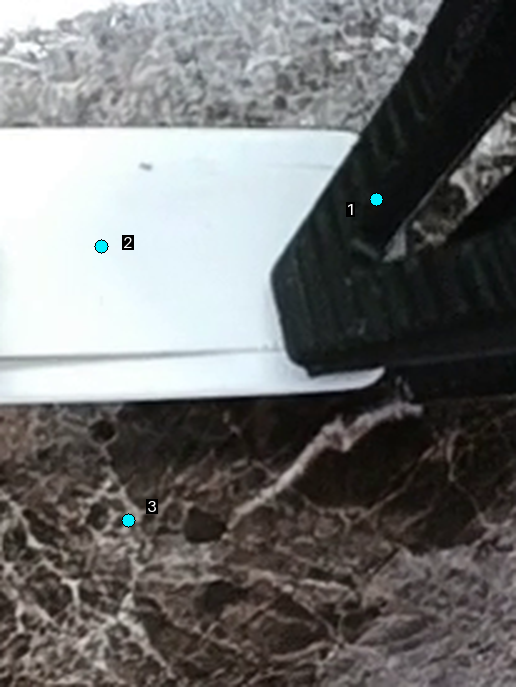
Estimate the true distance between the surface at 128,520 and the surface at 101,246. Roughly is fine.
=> Approx. 4 centimeters
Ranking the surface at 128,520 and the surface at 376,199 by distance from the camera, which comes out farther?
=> The surface at 128,520
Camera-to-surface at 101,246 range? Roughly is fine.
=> Approx. 11 centimeters
